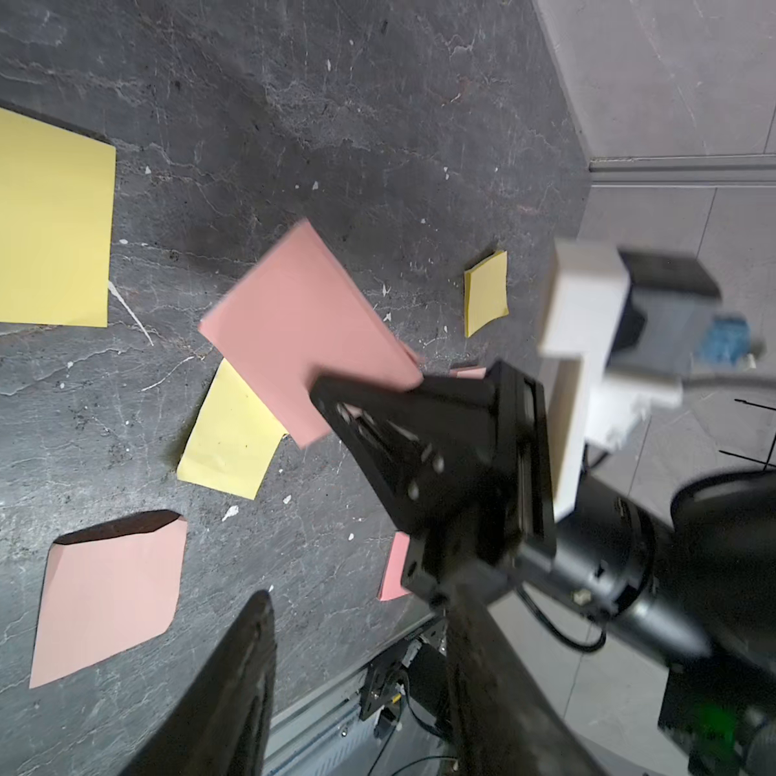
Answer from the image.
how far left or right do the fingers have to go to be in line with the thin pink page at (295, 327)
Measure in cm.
Probably 2.8 centimetres to the left.
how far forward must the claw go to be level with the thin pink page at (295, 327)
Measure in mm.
I'd say 116 millimetres.
